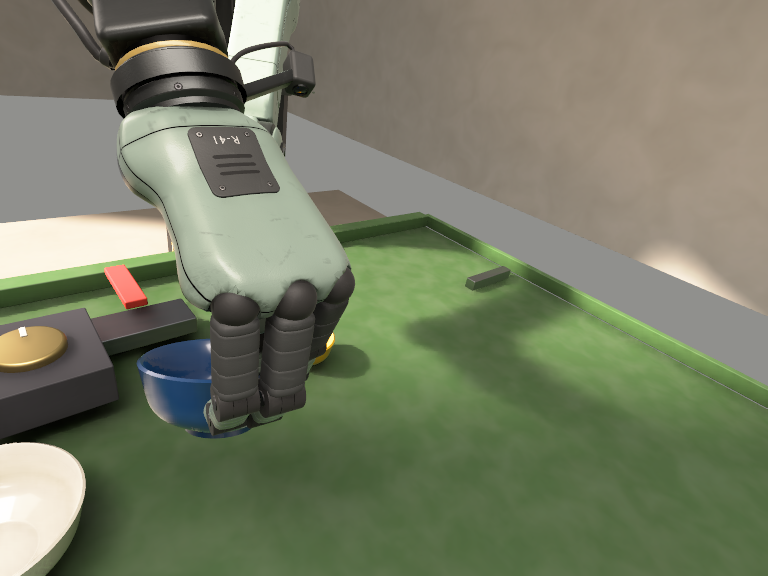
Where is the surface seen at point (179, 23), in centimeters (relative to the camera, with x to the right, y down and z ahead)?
(-9.8, -12.7, 21.3)

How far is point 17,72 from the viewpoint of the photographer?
517.1cm

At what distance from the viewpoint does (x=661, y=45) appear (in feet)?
10.627

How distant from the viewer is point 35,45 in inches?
203.33

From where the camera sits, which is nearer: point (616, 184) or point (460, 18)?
point (616, 184)

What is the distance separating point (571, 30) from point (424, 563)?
430.7 cm

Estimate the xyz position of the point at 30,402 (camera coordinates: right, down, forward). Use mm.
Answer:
(-348, 113, 438)

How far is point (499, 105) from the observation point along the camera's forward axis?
14.148 ft

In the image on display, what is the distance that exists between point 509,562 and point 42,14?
7017mm

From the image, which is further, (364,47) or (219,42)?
(364,47)

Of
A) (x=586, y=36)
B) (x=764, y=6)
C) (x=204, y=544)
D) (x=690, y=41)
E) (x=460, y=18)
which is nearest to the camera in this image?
(x=204, y=544)

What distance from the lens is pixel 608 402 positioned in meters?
0.673

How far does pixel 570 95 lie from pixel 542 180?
0.739 meters

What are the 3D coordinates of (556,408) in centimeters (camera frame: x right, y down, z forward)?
(24.9, 17.4, 64.3)

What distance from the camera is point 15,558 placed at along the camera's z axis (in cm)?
36.6

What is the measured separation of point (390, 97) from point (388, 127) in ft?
1.121

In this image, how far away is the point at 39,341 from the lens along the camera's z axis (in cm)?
47.7

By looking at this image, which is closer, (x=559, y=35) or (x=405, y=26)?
(x=559, y=35)

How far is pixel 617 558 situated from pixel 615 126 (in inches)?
152.04

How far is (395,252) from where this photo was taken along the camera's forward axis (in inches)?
40.34

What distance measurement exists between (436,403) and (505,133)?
4219 mm

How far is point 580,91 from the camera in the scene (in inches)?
146.74

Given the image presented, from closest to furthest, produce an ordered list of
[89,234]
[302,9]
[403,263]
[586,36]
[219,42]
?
[219,42], [403,263], [89,234], [586,36], [302,9]
